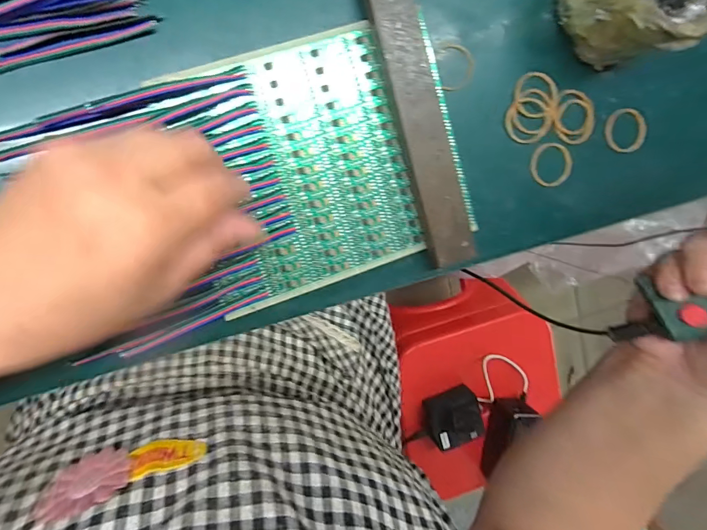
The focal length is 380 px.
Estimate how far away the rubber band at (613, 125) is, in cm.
29.0
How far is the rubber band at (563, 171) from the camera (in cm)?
28.5
